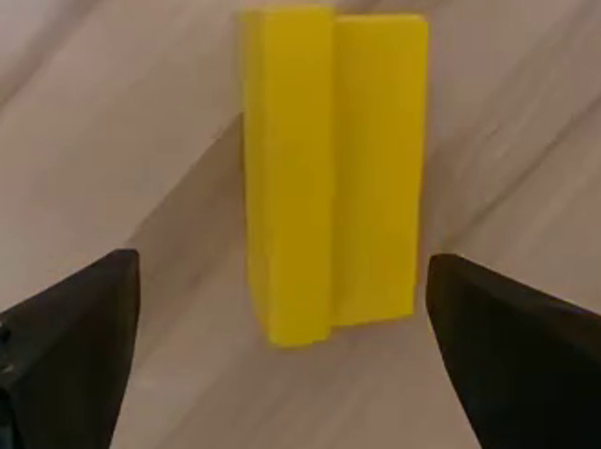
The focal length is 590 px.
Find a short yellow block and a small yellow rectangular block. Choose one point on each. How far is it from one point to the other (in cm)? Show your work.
Short yellow block: at (335, 68), depth ~ 12.4 cm
Small yellow rectangular block: at (285, 31), depth ~ 11.8 cm
Offset in the image plane ~ 1.3 cm
Depth offset = 12.4 - 11.8 = 0.6 cm
Total distance = sqrt(offset in the image plane**2 + depth offset**2) = sqrt(1.3**2 + 0.6**2) = 1.4 cm
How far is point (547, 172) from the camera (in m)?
0.162
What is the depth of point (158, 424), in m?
0.165
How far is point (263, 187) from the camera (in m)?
0.126
